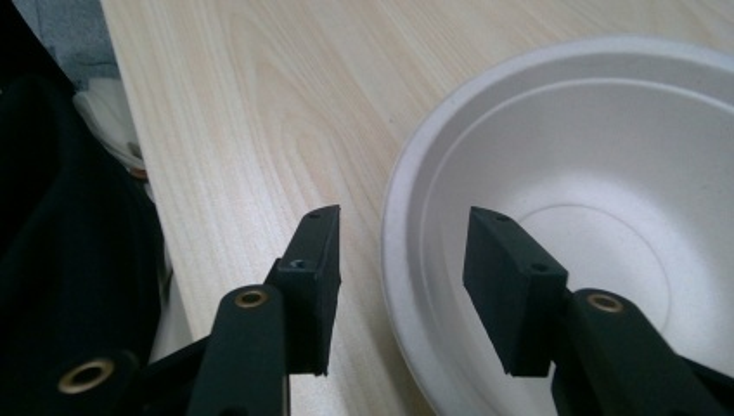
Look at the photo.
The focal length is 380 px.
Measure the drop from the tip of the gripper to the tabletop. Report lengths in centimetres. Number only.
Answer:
3.3
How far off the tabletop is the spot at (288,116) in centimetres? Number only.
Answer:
0.0
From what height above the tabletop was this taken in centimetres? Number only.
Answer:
13.9
